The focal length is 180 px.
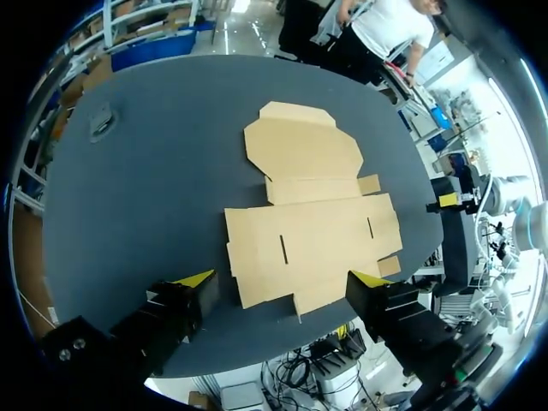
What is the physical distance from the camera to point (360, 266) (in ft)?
1.02

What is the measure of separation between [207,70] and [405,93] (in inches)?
51.17

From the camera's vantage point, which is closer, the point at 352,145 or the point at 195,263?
the point at 195,263

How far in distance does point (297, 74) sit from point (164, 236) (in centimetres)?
52.2

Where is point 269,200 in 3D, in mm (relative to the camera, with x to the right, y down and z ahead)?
(-19, -16, 260)

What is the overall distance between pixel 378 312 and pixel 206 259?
22.0 cm

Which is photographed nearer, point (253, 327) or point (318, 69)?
point (253, 327)

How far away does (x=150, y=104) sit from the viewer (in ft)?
0.81

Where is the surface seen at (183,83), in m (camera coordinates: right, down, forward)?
(-0.222, -0.288, 0.282)

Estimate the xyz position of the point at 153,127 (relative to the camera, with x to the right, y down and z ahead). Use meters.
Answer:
(-0.235, -0.155, 0.240)

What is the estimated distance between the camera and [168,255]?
209mm

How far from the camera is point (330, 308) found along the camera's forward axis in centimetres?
26.9

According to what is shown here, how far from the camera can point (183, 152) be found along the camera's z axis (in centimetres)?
25.2

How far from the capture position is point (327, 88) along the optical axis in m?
0.43

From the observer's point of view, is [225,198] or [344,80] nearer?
[225,198]

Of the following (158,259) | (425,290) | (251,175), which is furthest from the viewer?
(425,290)

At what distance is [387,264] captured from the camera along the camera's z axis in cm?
31.0

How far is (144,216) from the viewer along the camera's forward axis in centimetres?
20.8

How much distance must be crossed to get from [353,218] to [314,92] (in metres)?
0.35

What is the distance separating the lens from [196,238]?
9.04 inches

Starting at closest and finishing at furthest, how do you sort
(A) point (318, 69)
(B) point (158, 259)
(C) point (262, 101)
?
(B) point (158, 259)
(C) point (262, 101)
(A) point (318, 69)

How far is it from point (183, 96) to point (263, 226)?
315 millimetres

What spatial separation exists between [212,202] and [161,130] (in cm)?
17.5
